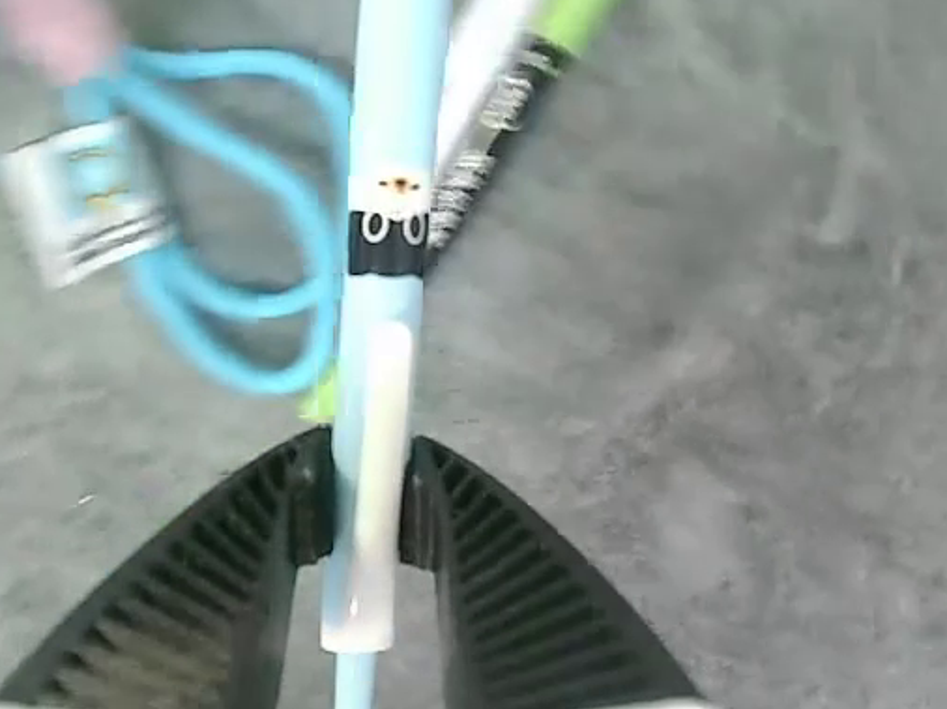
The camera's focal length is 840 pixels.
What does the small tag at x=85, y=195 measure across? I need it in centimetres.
approximately 3.3 cm
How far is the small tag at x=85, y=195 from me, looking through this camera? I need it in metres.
approximately 0.185 m
